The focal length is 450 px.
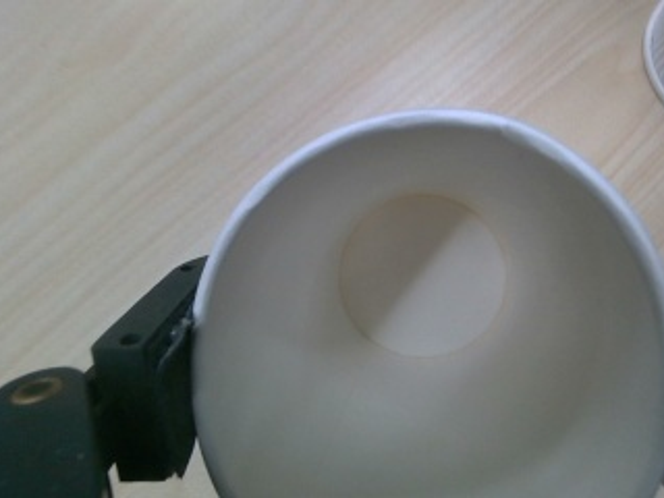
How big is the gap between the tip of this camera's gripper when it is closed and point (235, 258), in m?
0.05

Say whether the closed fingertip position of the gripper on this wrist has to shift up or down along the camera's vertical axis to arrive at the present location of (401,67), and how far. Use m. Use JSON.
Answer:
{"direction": "up", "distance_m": 0.084}

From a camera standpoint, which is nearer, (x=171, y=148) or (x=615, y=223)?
(x=615, y=223)

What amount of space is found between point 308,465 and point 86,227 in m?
0.15

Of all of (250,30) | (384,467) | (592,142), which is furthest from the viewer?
(250,30)

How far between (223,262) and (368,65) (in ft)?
0.48

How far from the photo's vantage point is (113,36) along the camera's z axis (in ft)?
0.67

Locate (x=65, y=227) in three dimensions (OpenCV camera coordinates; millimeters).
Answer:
(-110, -9, 190)

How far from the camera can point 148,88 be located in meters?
0.20

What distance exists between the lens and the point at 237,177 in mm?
187

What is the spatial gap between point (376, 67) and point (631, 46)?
0.11 meters

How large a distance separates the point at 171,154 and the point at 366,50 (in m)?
0.09

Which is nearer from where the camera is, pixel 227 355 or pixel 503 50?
pixel 227 355

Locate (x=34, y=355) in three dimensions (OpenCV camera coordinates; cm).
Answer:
(-11.7, 4.2, 18.2)

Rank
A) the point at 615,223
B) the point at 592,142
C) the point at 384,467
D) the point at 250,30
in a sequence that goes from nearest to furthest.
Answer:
the point at 615,223
the point at 384,467
the point at 592,142
the point at 250,30

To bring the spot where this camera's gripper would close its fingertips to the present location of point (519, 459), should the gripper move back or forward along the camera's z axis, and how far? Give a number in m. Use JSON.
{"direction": "back", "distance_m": 0.034}

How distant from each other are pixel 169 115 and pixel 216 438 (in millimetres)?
157

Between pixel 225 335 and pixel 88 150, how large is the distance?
156mm

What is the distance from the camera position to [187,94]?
0.20m

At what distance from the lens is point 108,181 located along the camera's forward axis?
0.19 metres

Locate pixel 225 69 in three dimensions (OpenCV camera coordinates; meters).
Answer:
(-0.046, -0.078, 0.196)

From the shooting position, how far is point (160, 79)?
0.650 ft

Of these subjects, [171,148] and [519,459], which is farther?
[171,148]

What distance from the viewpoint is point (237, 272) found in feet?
0.25

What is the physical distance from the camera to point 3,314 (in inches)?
7.33

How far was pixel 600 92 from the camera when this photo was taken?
0.587ft

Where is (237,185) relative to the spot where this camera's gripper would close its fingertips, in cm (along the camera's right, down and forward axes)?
(-5.6, -3.2, 7.5)
